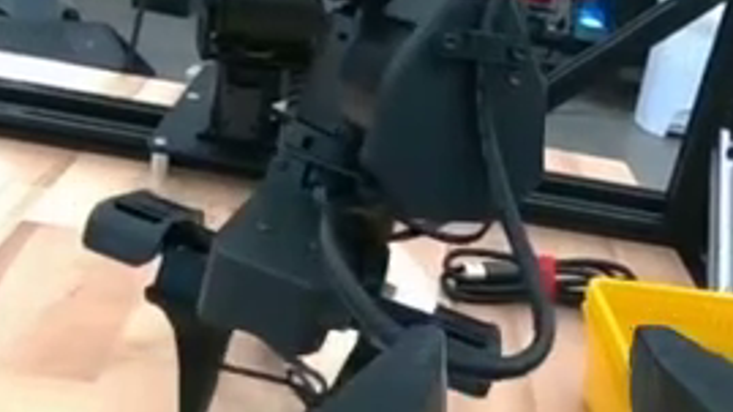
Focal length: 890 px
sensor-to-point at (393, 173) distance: 282 mm
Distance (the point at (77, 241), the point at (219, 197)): 117 mm
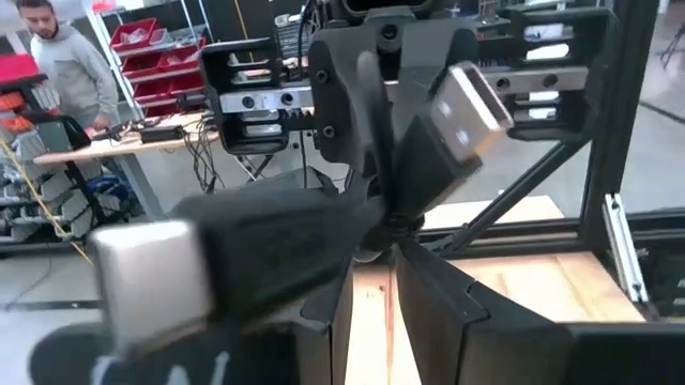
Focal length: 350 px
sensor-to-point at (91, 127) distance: 2361 mm
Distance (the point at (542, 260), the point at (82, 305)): 2528 mm
